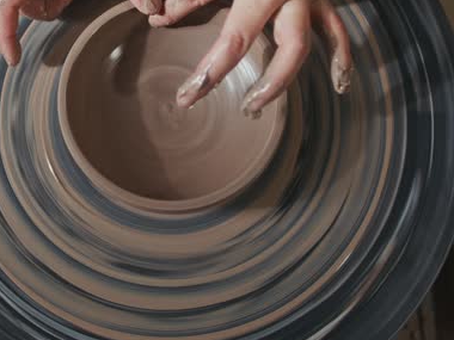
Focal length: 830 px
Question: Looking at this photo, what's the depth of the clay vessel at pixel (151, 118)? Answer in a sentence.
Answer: Along the camera's viewing axis, the clay vessel at pixel (151, 118) is 50.7 cm out.

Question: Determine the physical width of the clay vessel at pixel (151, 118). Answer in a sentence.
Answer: The estimated width of the clay vessel at pixel (151, 118) is 13.6 cm.

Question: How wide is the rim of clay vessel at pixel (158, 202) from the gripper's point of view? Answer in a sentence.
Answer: The physical width of the rim of clay vessel at pixel (158, 202) comes out to 12.2 cm.

